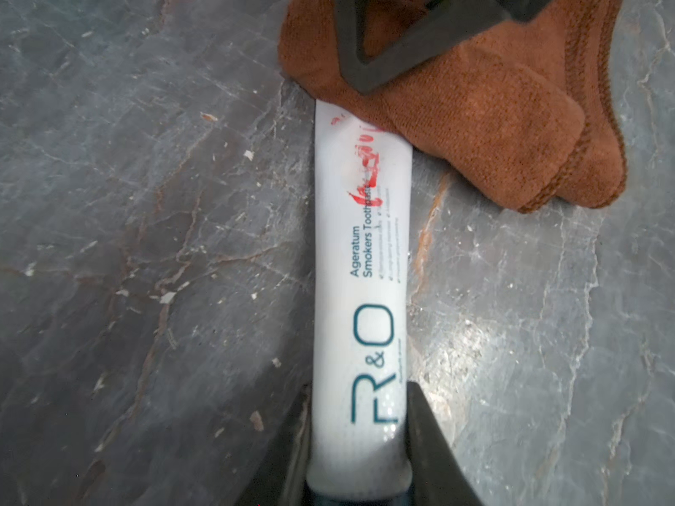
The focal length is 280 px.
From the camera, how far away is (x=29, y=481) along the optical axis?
0.314ft

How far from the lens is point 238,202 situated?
4.83 inches

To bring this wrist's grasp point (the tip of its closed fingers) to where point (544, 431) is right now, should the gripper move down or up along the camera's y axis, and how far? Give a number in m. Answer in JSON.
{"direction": "down", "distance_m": 0.020}

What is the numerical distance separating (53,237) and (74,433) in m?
0.066

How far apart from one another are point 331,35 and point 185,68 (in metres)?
0.071

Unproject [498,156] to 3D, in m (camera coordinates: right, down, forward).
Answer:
(0.067, -0.037, 0.112)

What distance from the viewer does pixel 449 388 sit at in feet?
0.368

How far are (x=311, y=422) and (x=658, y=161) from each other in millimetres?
229

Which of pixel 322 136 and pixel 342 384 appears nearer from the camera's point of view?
pixel 342 384

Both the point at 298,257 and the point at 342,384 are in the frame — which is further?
the point at 298,257

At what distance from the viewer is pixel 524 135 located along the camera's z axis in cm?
10.9

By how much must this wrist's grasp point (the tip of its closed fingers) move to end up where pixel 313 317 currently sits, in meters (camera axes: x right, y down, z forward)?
(-0.016, -0.025, 0.018)

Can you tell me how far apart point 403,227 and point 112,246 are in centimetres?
11.2

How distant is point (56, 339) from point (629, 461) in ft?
0.739

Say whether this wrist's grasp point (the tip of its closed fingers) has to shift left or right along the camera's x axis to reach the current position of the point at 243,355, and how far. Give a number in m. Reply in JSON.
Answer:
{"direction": "left", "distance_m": 0.041}

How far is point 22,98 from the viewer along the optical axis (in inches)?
4.93

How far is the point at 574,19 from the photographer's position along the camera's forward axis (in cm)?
14.6

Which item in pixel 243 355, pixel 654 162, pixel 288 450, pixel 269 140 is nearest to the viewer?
pixel 288 450

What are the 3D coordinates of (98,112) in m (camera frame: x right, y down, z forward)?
(-0.101, -0.056, 0.127)

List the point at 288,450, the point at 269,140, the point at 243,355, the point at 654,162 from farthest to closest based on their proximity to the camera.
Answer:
the point at 654,162 → the point at 269,140 → the point at 243,355 → the point at 288,450

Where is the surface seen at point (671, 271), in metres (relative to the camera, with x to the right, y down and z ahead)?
(0.173, 0.009, 0.135)

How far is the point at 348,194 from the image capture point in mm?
107

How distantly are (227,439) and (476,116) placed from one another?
5.78 inches

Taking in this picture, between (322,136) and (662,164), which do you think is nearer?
(322,136)

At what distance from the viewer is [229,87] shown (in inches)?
5.33

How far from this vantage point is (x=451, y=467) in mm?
62

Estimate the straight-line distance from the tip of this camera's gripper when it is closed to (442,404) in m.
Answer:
0.038
